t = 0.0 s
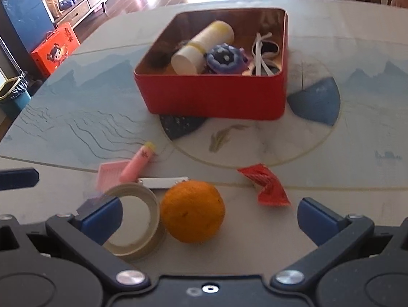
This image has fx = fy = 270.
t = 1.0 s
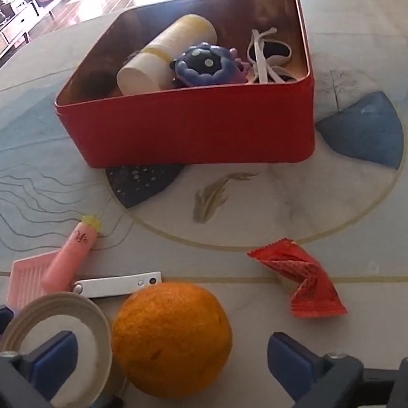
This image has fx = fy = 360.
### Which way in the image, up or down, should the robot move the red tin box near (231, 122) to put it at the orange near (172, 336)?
Down.

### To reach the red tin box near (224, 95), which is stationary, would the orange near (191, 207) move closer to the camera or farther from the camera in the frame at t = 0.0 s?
Farther.

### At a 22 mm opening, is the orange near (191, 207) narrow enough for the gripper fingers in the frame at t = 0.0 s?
Nope.

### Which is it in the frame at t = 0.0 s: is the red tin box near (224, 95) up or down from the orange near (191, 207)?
Up.

